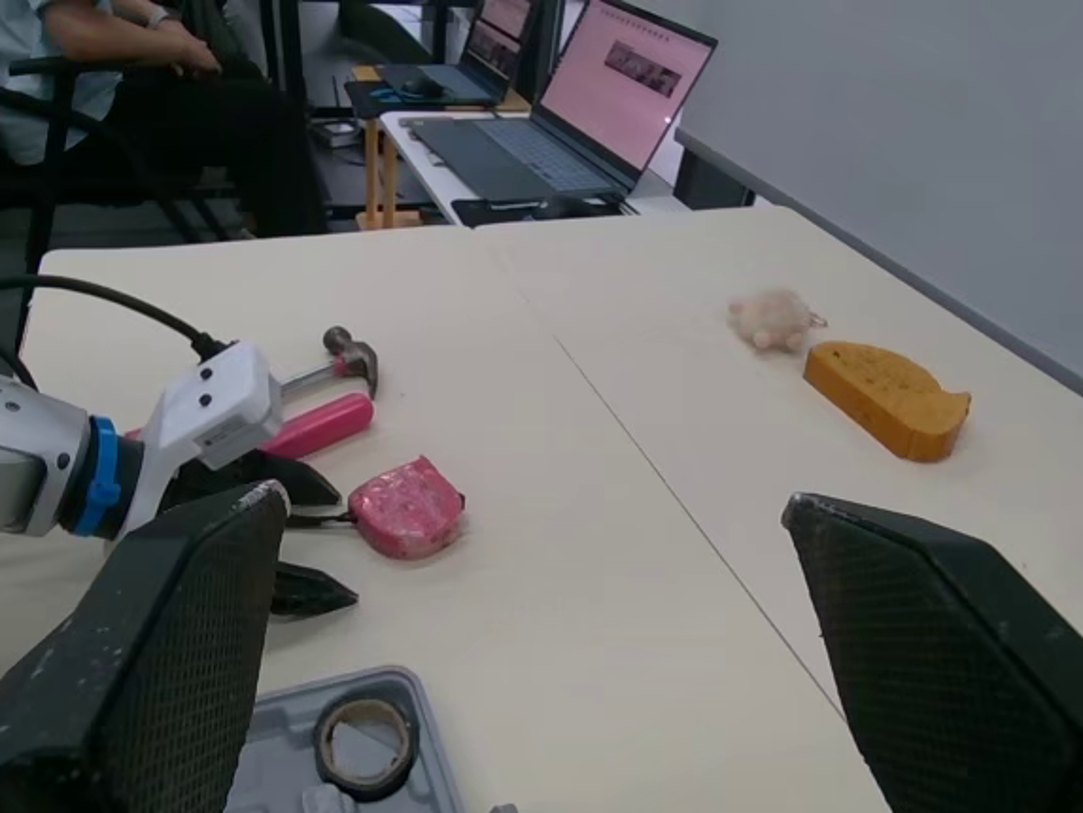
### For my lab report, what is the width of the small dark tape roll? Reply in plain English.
Maybe 4.4 cm.

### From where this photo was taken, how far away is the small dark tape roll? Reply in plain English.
31.2 cm.

